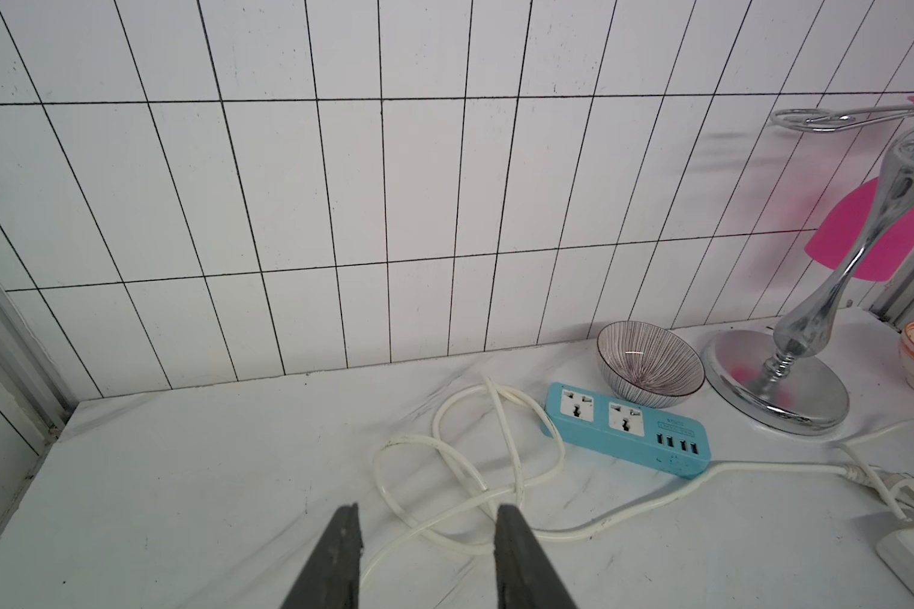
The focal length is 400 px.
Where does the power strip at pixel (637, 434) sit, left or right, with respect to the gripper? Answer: right
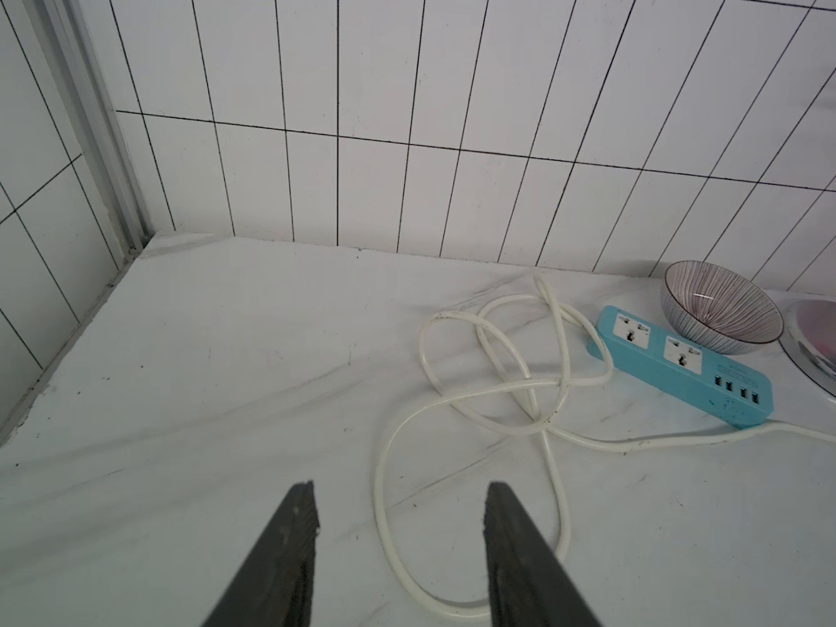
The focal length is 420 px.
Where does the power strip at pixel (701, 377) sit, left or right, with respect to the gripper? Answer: right
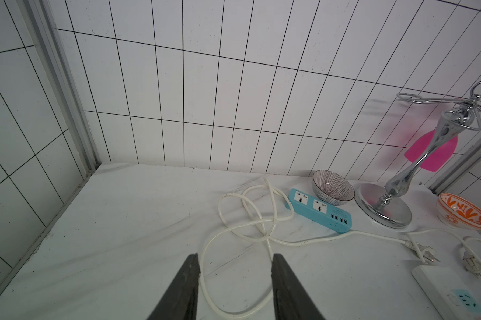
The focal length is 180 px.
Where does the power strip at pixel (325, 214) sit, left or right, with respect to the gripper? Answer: right
